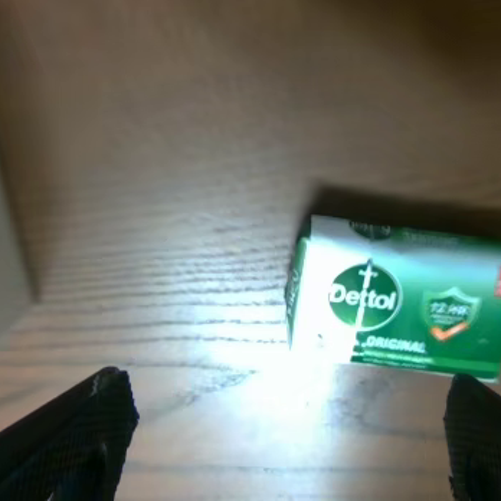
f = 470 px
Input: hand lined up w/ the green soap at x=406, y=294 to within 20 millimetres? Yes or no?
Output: No
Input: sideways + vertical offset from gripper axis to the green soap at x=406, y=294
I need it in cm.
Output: Right: 4.7 centimetres, down: 2.1 centimetres
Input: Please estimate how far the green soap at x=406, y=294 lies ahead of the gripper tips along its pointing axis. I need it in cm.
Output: 8.1 centimetres
